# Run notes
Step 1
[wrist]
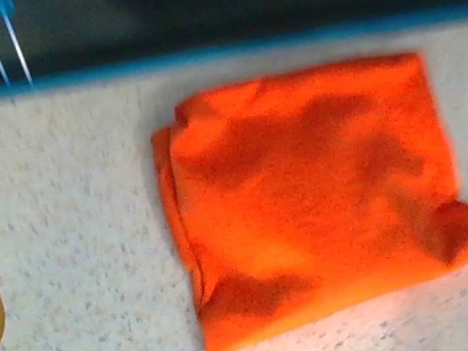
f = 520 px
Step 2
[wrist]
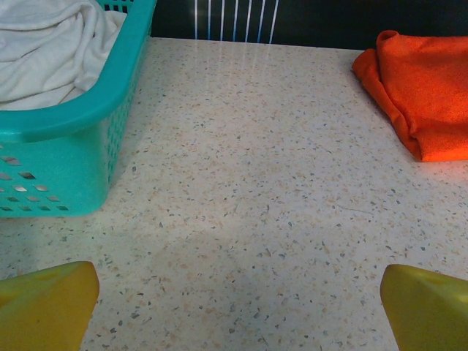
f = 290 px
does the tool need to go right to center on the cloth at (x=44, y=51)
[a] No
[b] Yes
a
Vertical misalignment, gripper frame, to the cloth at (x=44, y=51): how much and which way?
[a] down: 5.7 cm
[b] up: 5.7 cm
b
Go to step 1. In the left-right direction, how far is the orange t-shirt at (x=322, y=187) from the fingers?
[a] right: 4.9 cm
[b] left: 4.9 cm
a
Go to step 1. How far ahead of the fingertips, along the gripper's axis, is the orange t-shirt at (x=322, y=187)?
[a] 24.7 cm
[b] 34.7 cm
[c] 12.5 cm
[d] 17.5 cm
a
